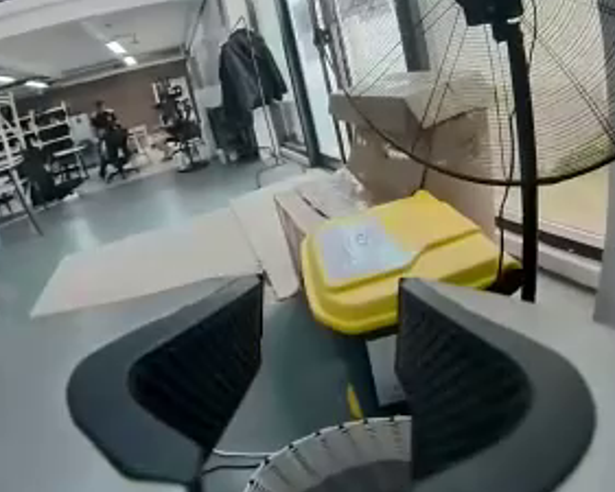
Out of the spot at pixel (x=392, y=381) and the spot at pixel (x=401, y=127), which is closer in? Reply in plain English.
It looks like the spot at pixel (x=392, y=381) is nearer.
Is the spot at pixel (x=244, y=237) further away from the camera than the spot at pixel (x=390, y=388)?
yes
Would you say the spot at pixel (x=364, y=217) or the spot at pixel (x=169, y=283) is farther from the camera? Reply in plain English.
The spot at pixel (x=169, y=283) is further.
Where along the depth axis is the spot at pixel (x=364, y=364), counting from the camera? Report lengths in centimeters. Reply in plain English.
Maybe 67.6 cm.
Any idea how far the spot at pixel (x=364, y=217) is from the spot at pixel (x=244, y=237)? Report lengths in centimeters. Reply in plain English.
About 140.9 cm, straight-line.
